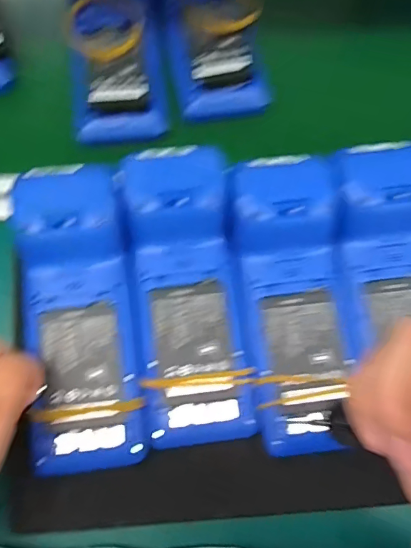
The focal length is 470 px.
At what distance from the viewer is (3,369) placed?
291mm

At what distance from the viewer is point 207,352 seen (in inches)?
13.62

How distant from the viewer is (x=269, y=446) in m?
0.333

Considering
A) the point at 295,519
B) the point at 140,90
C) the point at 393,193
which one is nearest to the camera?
the point at 295,519

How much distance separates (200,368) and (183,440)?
0.054 m

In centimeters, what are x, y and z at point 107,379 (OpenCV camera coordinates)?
(-7.2, 7.7, 33.6)

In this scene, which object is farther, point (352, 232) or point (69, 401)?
point (352, 232)

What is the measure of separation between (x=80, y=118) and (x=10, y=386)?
0.257 m

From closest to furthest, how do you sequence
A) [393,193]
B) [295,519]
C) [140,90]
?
[295,519] → [393,193] → [140,90]

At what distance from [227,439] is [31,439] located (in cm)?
14.1

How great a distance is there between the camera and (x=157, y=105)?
437 mm

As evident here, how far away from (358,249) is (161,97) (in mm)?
221

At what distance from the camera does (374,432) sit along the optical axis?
0.169 meters

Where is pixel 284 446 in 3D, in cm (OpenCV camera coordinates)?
(5.7, 12.5, 33.3)

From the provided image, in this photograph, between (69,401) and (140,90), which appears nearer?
(69,401)

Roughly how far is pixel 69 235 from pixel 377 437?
0.847 ft

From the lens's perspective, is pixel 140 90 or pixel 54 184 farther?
pixel 140 90

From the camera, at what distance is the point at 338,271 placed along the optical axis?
14.96 inches

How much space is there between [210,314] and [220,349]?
0.094 ft

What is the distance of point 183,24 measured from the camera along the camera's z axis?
1.543 ft

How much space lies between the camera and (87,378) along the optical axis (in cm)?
33.5

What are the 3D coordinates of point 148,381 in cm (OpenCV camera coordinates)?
(-4.2, 7.9, 34.0)

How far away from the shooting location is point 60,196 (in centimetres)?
35.1
